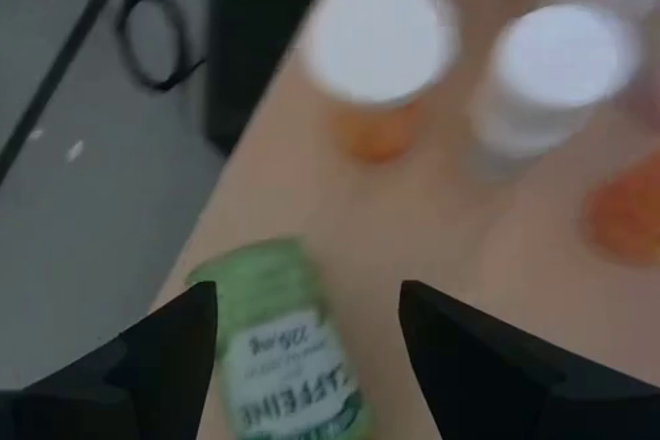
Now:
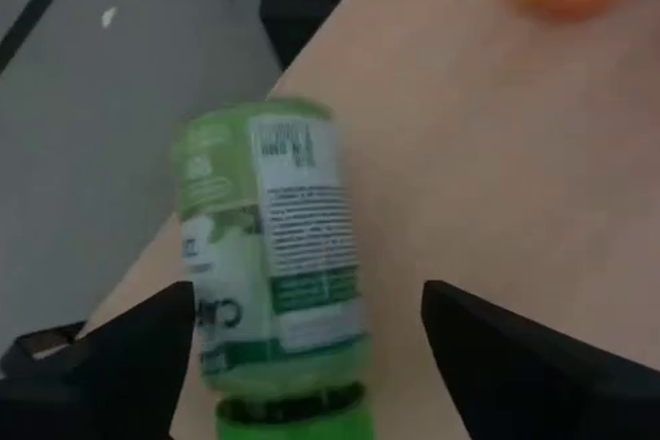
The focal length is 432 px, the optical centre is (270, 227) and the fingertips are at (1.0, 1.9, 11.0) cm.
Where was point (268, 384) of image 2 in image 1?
out of view
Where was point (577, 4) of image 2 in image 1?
[381, 153]
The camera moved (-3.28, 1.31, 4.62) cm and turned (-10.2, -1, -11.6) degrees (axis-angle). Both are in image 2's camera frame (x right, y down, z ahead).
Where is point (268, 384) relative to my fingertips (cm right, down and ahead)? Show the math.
Same point in image 1: out of view, so can't triangulate
Depth ≈ 9.9 cm
Right of the camera = (x − centre x) × depth ÷ focal length = (268 − 270) × 9.9 ÷ 432 = 0.0 cm
Down from the camera = (y − centre y) × depth ÷ focal length = (384 − 227) × 9.9 ÷ 432 = 3.6 cm
Offset = (right, down, depth) − fingertips = (0.0, 3.6, 9.9) − (1.0, 1.9, 11.0) = (-1.0, 1.7, -1.1) cm
Between the fingers? maybe
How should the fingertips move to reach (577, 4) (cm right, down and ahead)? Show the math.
Same point in image 1: (381, 153)
Lens distortion: small
With the camera's turn undone = (381, 153) rotated by (10.2, 1, 11.6) degrees = (415, 97)
Parallax in x = 415 − 577 = -162 px
Pixels from centre = 415 − 270 = 145 px
Depth = (focal length × move right − pixels from centre × move ahead) ÷ parallax = (432 × (-3.28) − 145 × 4.62) ÷ (-162) = (-1416.96 − 669.9) ÷ (-162) = -2086.86 ÷ (-162) = 12.9 cm
Right of the camera ≈ 9.3 cm
Down from the camera ≈ -6.8 cm
Offset = (right, down, depth) − fingertips = (9.3, -6.8, 12.9) − (1.0, 1.9, 11.0) = (8.3, -8.7, 1.9) cm
Between the fingers? no
